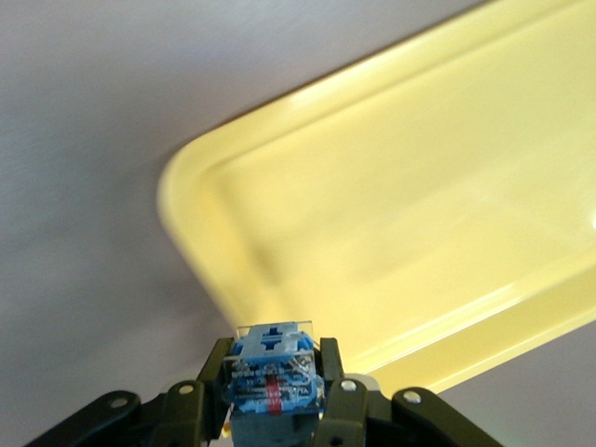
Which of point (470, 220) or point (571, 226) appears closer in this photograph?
point (470, 220)

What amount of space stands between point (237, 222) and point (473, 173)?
0.159 metres

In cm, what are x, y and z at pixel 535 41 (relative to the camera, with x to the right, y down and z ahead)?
(13.8, -10.8, 20.9)

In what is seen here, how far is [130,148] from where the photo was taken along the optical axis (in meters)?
0.191

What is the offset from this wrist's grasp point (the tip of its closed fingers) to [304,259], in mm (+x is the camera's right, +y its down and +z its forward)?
(14, -37, 79)

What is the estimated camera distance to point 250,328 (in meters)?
0.153

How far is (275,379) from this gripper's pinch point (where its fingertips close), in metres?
0.039

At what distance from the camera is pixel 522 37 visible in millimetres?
207

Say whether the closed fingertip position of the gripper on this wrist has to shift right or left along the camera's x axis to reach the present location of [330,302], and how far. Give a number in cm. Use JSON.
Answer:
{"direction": "right", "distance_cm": 3.3}

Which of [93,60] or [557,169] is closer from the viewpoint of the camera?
[93,60]

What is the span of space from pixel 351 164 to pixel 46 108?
163 mm

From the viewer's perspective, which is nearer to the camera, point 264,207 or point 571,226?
point 264,207

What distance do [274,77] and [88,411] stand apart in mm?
164

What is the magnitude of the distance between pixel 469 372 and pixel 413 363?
4.4cm

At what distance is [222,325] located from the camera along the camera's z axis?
0.831 feet

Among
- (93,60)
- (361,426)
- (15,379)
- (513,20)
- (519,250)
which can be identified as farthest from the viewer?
(519,250)

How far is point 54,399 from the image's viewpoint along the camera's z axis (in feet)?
0.827

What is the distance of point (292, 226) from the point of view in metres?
0.231

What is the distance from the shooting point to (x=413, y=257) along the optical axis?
0.262 meters

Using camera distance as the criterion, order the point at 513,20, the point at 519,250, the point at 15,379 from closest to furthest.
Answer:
the point at 513,20, the point at 15,379, the point at 519,250

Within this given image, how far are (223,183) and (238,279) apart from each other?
56mm

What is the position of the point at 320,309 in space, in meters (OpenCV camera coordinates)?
(0.015, 0.062, 0.265)

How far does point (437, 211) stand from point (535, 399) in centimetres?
27.7

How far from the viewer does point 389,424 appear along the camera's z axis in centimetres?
10.4

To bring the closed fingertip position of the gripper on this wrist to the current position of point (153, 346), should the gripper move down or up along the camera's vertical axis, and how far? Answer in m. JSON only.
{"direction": "down", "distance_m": 0.025}

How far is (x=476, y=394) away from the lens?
13.82 inches

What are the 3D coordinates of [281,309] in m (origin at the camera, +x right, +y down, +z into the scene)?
(-0.013, 0.059, 0.251)
